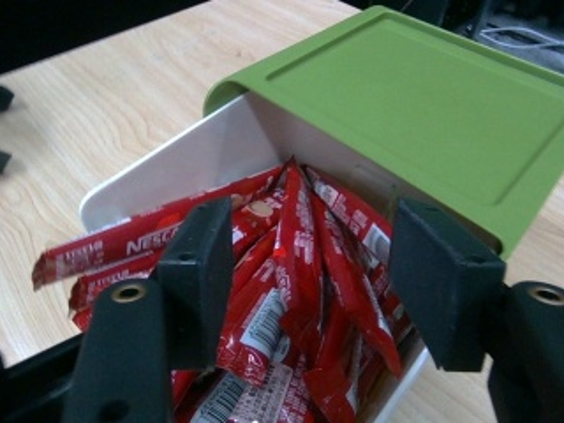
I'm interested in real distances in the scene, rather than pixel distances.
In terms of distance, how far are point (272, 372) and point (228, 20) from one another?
1.629 ft

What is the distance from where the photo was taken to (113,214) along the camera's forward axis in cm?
16.9

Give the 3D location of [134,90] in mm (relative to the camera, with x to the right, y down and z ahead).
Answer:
(-156, -128, 402)

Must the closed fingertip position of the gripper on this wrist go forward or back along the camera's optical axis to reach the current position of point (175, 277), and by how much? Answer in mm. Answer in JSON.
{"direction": "back", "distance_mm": 42}

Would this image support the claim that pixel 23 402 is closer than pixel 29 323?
Yes

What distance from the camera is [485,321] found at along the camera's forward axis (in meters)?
0.072

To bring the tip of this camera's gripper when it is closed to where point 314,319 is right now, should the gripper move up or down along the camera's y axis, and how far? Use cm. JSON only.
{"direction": "down", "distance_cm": 3.3}

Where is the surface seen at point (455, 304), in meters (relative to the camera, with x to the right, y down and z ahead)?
(0.032, 0.017, 0.072)

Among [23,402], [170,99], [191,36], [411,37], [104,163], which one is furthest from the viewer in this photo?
[191,36]

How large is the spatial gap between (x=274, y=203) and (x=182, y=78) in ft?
0.856

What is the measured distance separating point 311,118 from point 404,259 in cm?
8.6

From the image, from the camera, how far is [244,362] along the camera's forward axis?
0.389 ft

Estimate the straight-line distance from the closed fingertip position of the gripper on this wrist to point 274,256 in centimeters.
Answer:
6.3

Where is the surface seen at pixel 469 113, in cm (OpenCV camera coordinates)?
(8.5, -4.4, 17.5)

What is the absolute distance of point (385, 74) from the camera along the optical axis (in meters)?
0.194

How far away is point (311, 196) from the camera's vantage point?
8.76 inches

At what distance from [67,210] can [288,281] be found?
22.4 cm

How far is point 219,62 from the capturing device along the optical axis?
441 millimetres

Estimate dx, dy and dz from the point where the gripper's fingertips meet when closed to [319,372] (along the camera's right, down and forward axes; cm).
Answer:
(0.5, 4.4, 0.7)

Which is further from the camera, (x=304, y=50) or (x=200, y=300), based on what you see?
(x=304, y=50)

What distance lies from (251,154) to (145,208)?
70 mm

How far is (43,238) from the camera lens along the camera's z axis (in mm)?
277

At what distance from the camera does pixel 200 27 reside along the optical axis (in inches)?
19.49

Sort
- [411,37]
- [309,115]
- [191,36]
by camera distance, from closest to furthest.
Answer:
[309,115], [411,37], [191,36]

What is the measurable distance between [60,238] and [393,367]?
0.254 meters

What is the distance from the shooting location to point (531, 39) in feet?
5.583

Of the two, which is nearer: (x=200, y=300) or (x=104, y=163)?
(x=200, y=300)
